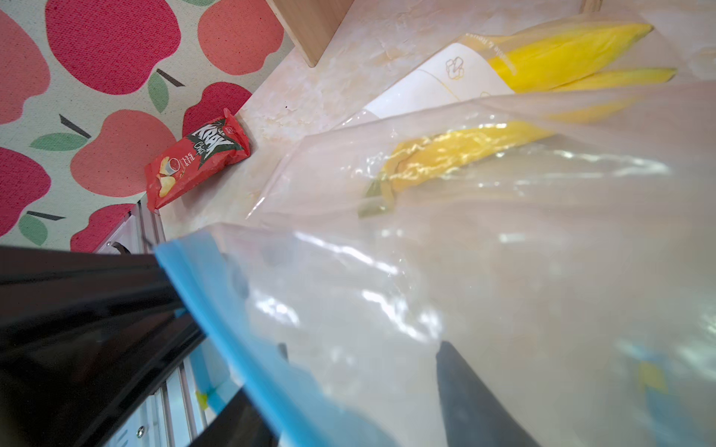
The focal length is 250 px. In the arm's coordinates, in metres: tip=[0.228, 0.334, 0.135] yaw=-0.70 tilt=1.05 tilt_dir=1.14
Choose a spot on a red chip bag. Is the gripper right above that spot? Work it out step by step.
Red chip bag: pixel (217, 146)
Going straight down, the gripper lands at: (427, 366)
Gap right in the picture: about -0.308 m
Gap up in the picture: about 0.302 m
Picture right, in the arm's axes = (cos(yaw), sin(yaw)) = (cos(-0.70), sin(-0.70)) = (0.765, -0.644)
Picture up, in the arm's axes = (-sin(yaw), cos(yaw)) = (0.644, 0.765)
Move = gap right * picture right + gap up * picture up = -0.308 * (0.765, -0.644) + 0.302 * (0.644, 0.765) = (-0.041, 0.429) m
Target = tip + move = (0.228, 0.334) + (-0.041, 0.429) = (0.187, 0.763) m
Distance to move = sqrt((-0.041)^2 + 0.429^2) = 0.431 m
Lined up (within 0.02 m)? 0.431 >= 0.02, so no
